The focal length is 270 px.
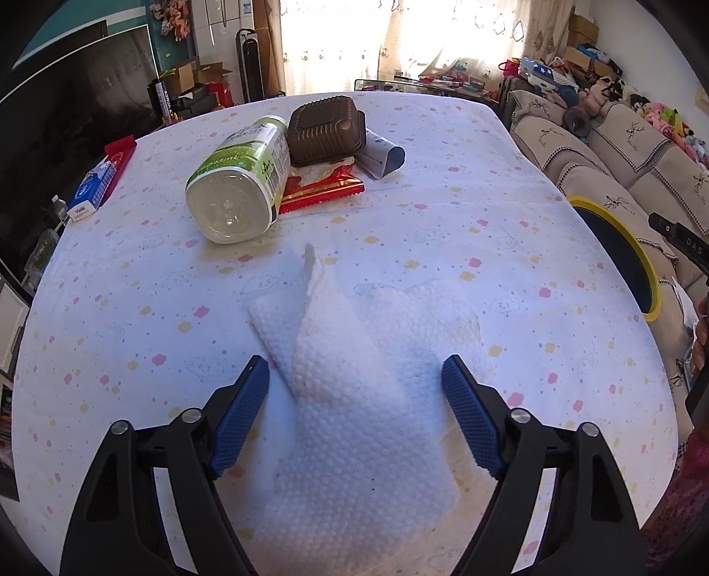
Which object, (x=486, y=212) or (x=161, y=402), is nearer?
(x=161, y=402)

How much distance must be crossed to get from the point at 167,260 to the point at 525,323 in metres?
0.234

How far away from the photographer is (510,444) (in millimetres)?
61

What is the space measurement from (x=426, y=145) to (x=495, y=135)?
12.4cm

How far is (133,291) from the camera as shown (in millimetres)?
143

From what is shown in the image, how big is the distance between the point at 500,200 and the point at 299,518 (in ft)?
0.839

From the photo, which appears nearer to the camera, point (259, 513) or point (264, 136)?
point (259, 513)

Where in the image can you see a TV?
(67, 129)

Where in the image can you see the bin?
(652, 284)

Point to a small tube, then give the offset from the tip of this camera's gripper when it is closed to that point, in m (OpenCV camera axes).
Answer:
(381, 153), offset (0.023, -0.144, 0.065)

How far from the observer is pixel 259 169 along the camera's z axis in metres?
0.127

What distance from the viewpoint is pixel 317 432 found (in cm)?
9.5

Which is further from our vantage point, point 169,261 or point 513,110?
point 513,110

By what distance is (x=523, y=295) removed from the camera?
146 millimetres

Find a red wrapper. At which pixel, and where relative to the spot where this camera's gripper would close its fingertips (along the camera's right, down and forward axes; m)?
[321, 188], offset (-0.020, -0.105, 0.045)

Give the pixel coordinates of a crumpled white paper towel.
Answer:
(355, 399)

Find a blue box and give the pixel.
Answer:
(95, 186)

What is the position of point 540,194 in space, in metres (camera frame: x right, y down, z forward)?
(0.190, -0.098, 0.214)

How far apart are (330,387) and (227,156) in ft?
0.419

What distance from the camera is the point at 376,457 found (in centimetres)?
8.6

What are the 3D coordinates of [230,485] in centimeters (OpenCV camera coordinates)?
(-5.3, 8.4, 8.8)

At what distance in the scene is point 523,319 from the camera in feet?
0.448

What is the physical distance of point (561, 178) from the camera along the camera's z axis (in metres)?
1.020
